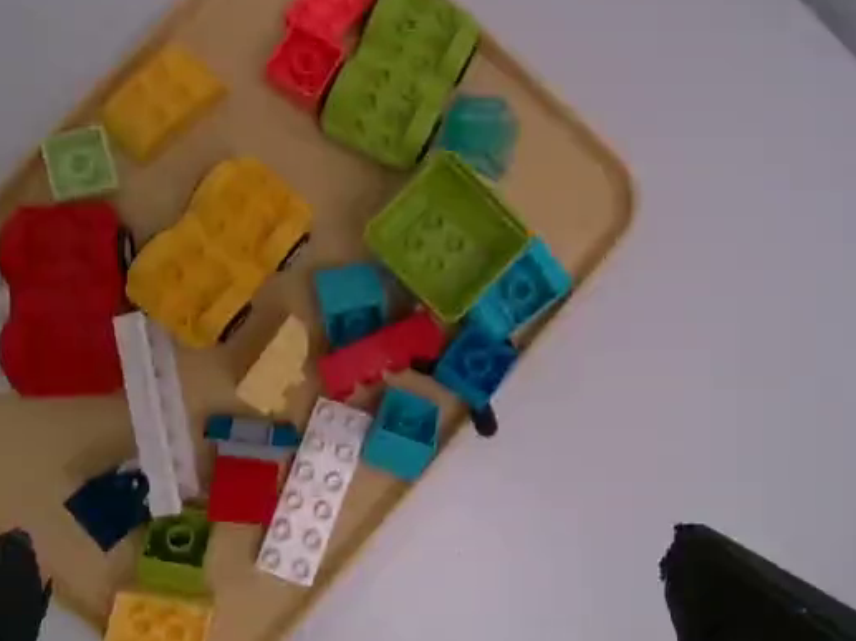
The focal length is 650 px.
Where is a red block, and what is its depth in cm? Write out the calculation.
Pixel: (245, 484)
Opposite edges: (210, 486), (277, 495)
Size in pixels = √((277 − 210)² + (495 − 486)²) = 68 px
Actual size ≈ 3.4 cm
Depth = focal length × actual size / size in pixels = 650 × 3.4 / 68 = 32.5 cm
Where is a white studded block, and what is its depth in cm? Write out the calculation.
Pixel: (327, 456)
Opposite edges: (282, 578), (346, 406)
Size in pixels = √((346 − 282)² + (578 − 406)²) = 184 px
Actual size ≈ 9.7 cm
Depth = focal length × actual size / size in pixels = 650 × 9.7 / 184 = 34.3 cm
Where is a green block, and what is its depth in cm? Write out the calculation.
Pixel: (80, 164)
Opposite edges: (71, 131), (87, 196)
Size in pixels = √((87 − 71)² + (196 − 131)²) = 67 px
Actual size ≈ 3.4 cm
Depth = focal length × actual size / size in pixels = 650 × 3.4 / 67 = 33.0 cm
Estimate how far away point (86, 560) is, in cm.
33.9
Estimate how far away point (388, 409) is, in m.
0.344
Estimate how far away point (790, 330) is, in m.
0.389
